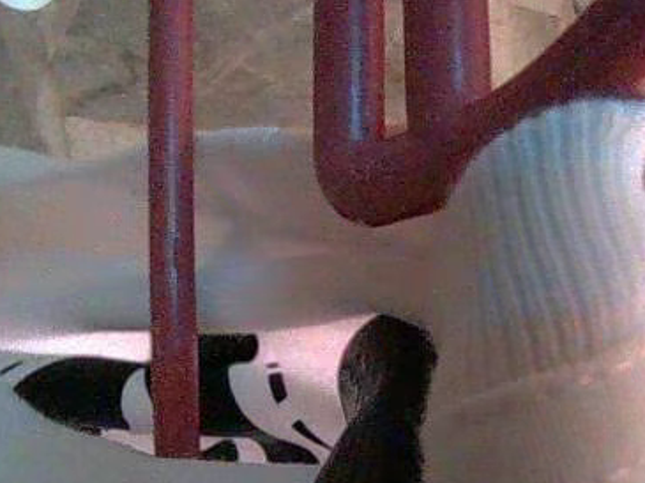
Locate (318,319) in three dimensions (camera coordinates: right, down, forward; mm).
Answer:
(0, 12, 108)

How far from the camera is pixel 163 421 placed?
12.7 cm

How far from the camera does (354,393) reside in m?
0.08

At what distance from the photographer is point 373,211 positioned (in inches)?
2.91

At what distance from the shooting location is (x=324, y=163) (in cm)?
7.8

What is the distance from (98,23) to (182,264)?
2.797 ft

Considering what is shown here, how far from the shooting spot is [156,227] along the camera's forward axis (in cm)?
12.5

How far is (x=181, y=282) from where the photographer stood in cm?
12.5

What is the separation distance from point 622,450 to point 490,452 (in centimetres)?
1.0

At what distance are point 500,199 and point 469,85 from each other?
1.5 centimetres

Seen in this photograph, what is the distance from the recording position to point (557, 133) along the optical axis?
0.190ft

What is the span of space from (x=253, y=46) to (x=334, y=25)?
1.01m

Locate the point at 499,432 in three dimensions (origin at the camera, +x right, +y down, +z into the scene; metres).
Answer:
(0.014, 0.015, 0.056)

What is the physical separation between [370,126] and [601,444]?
40 millimetres

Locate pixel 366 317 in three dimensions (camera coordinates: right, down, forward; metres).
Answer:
(0.006, 0.010, 0.097)

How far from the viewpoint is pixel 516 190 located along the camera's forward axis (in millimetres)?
59

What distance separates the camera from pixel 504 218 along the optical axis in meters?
0.06
